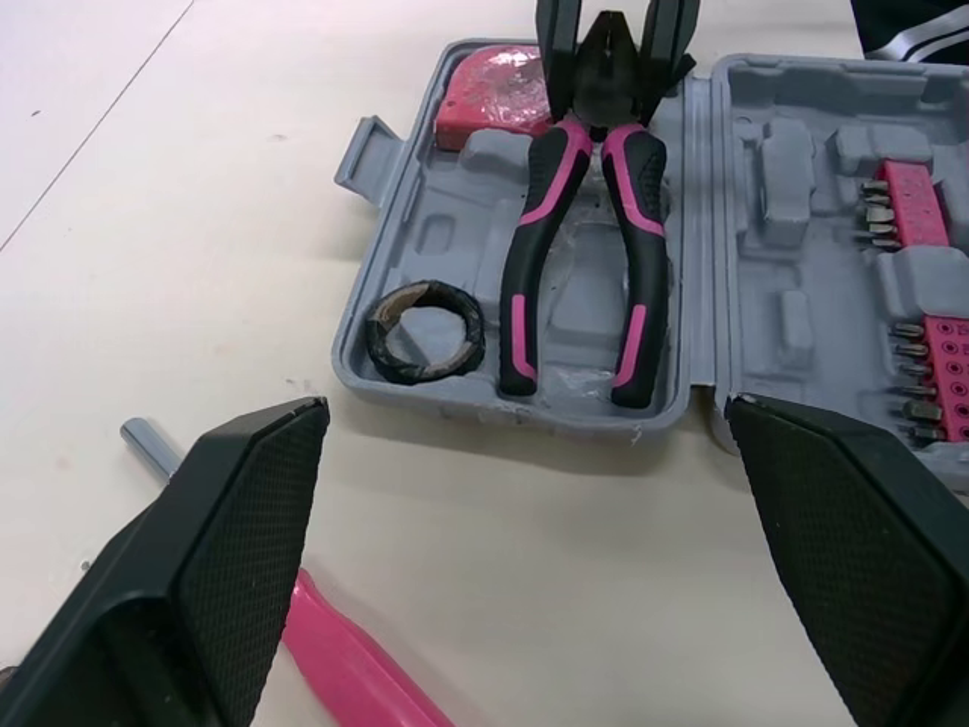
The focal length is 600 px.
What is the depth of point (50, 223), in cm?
30.4
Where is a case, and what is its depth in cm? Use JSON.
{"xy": [785, 306], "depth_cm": 21.5}
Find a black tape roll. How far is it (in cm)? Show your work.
Position in the image: (429, 294)
Edge pixels: (366, 344), (481, 319)
Apparent size = √((481 − 366)² + (344 − 319)²) = 118 px
Physical size ≈ 4.2 cm
Depth = focal length × physical size ÷ apparent size = 600 × 4.2 ÷ 118 = 21.4 cm
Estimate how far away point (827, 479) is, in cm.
7.2
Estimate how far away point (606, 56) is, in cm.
21.9
